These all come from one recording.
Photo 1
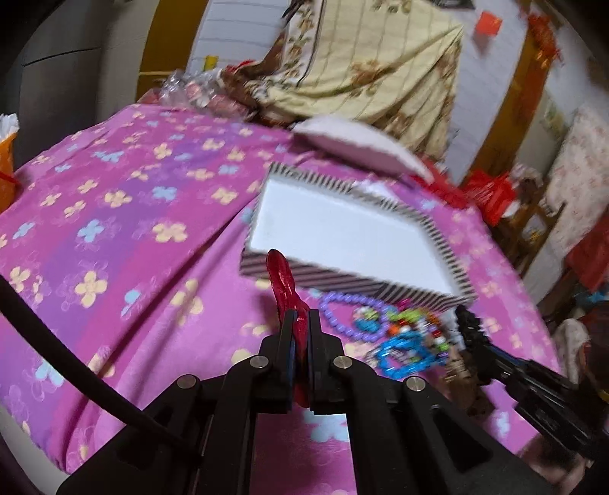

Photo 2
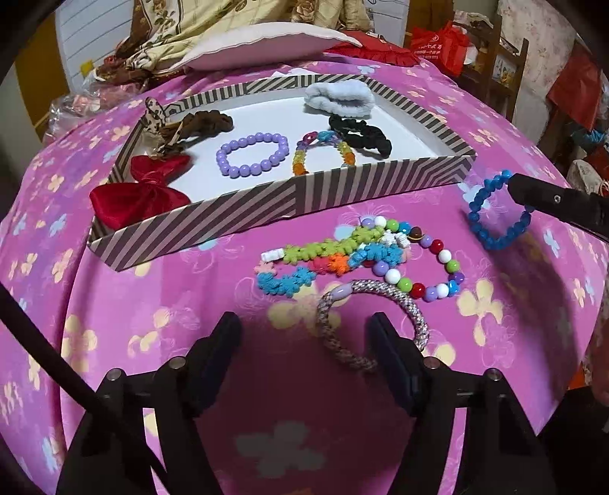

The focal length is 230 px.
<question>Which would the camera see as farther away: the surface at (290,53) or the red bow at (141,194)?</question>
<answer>The surface at (290,53).</answer>
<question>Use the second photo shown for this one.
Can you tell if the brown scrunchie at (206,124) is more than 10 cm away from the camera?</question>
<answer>Yes.</answer>
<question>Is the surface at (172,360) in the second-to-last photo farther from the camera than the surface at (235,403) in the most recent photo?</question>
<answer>Yes.</answer>
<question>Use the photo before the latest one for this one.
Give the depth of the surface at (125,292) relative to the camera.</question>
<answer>Approximately 16.9 cm.</answer>
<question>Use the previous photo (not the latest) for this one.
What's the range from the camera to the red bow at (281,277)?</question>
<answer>Approximately 16.0 cm.</answer>
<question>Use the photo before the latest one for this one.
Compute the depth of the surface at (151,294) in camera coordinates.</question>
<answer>Approximately 16.0 cm.</answer>
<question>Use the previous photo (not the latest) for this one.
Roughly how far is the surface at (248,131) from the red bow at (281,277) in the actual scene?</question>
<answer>Approximately 60.5 cm.</answer>
